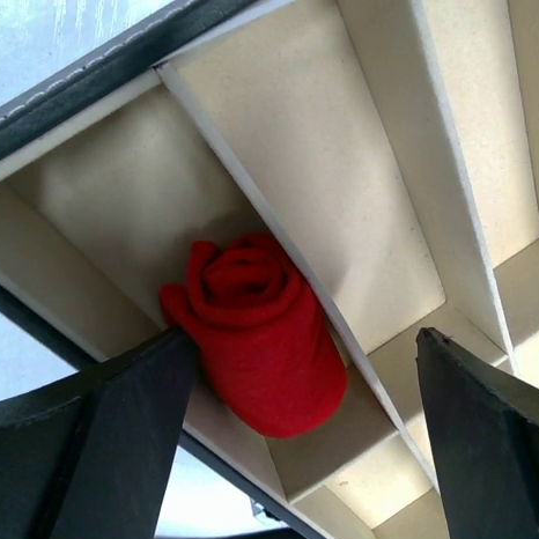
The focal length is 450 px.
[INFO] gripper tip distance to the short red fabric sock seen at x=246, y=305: 0.025 m
